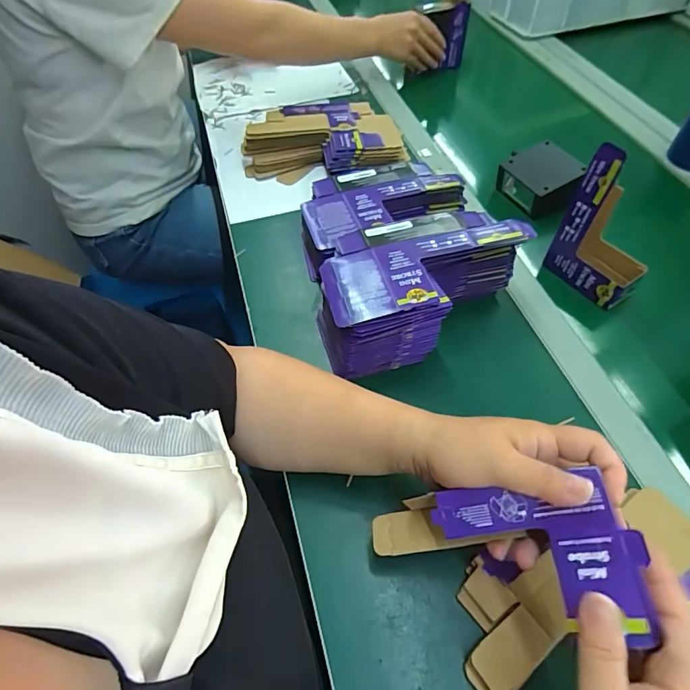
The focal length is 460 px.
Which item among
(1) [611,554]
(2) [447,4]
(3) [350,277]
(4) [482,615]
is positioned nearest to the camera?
(1) [611,554]

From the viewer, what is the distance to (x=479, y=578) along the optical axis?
1.141ft

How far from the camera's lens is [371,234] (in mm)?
492

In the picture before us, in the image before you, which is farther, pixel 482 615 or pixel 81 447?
pixel 482 615

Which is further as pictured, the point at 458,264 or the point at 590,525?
the point at 458,264

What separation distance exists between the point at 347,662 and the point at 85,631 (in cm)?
21.5

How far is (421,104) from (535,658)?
96.7 cm

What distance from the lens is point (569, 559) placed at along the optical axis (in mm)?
269

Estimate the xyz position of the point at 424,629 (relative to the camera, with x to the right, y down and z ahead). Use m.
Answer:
(0.060, 0.215, 0.338)

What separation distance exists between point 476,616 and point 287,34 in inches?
29.64

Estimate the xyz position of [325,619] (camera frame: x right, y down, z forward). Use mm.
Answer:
(-15, 210, 341)

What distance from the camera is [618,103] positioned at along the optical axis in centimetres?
77.3

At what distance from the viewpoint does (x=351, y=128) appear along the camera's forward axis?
0.657 metres

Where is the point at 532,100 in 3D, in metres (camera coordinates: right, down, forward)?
(0.414, -0.537, 1.028)

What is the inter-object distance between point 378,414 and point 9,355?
0.778 ft

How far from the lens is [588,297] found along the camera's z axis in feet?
1.750

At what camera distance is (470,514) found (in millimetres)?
298

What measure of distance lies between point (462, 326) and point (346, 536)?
0.256 metres

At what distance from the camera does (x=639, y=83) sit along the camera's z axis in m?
1.112

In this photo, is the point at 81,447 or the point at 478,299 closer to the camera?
the point at 81,447

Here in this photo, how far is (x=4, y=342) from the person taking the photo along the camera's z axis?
0.185 meters

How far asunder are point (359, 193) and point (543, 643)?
48.7 cm

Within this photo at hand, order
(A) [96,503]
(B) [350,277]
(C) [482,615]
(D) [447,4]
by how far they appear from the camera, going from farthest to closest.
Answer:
(D) [447,4] > (B) [350,277] > (C) [482,615] > (A) [96,503]
